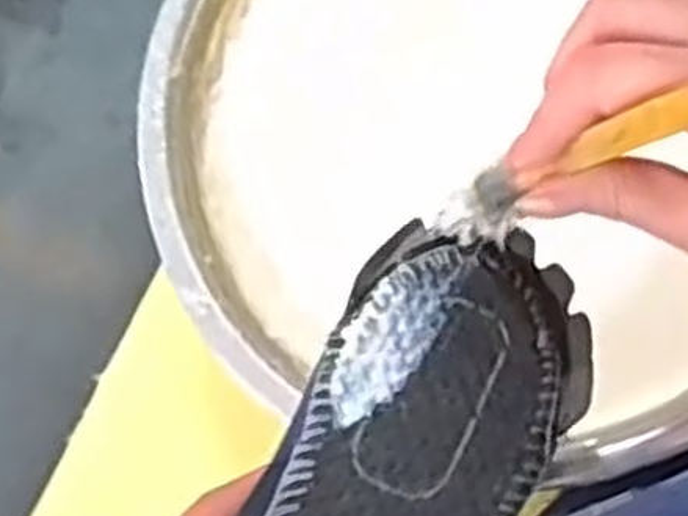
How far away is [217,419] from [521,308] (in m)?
0.225

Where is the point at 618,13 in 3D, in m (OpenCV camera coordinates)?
(0.079, -0.071, 0.323)

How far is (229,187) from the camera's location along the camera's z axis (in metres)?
0.576

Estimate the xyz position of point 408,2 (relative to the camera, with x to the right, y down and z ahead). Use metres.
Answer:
(0.034, -0.133, 0.598)

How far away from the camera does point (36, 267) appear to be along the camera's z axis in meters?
0.715

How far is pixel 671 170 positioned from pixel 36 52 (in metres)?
0.497

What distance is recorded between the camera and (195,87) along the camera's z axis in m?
0.571

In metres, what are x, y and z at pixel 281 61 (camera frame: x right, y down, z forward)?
(-0.030, -0.099, 0.592)

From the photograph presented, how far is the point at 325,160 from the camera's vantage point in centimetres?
59.9

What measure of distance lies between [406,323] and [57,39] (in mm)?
425

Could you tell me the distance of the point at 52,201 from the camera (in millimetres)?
719

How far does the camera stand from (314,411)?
36.7 centimetres

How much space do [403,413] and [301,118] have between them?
26.3 cm

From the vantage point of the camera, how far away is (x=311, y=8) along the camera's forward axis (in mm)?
593

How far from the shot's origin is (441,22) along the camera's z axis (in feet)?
1.969

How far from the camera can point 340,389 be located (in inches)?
14.55

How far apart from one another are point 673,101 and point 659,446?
0.251 meters

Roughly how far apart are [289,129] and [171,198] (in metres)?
0.077
